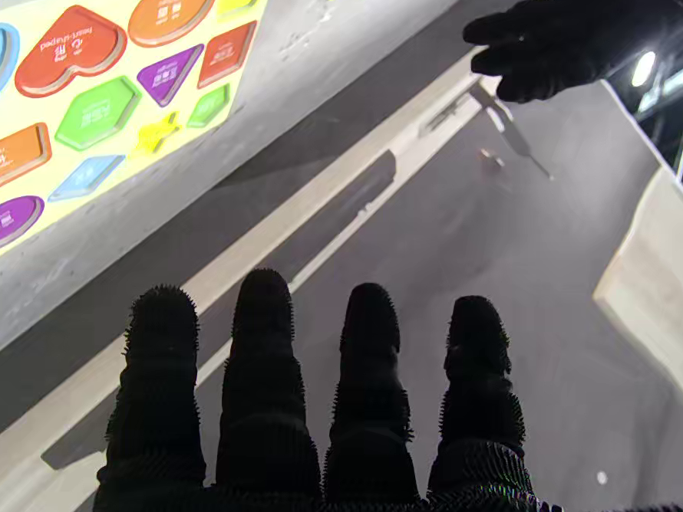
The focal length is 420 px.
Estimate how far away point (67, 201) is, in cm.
29.3
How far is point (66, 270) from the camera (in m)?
0.380
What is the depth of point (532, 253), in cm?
78.7
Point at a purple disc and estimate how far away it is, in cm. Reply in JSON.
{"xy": [8, 219], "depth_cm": 25.5}
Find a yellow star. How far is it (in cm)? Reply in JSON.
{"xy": [158, 131], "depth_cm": 32.1}
